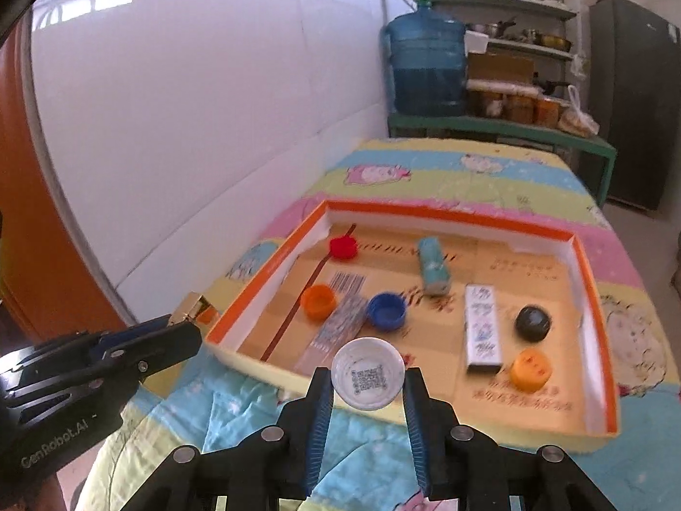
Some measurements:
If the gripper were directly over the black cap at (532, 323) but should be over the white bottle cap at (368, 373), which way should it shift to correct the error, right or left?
left
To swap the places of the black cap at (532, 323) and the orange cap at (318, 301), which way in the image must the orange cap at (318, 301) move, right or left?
right
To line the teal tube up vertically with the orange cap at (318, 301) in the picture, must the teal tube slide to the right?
no
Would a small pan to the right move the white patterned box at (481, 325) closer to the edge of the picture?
no
